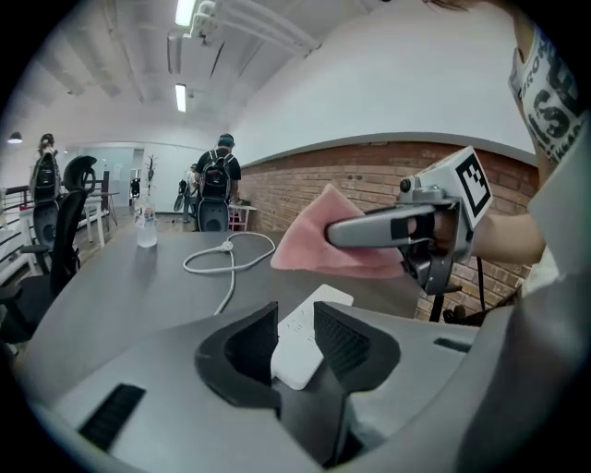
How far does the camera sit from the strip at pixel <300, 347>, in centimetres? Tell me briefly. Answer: The distance from the camera to the strip at pixel <300, 347> is 16.5 cm.
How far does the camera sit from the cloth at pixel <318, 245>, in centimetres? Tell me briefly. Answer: The distance from the camera to the cloth at pixel <318, 245> is 14.1 cm.
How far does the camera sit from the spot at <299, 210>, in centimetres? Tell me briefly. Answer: The distance from the camera to the spot at <299, 210> is 129.7 cm.
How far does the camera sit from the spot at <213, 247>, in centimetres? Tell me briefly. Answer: The distance from the camera to the spot at <213, 247> is 49.5 cm.
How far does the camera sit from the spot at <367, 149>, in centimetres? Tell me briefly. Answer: The distance from the camera to the spot at <367, 149> is 75.7 cm.
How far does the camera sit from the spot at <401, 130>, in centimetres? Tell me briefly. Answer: The distance from the camera to the spot at <401, 130> is 49.4 cm.
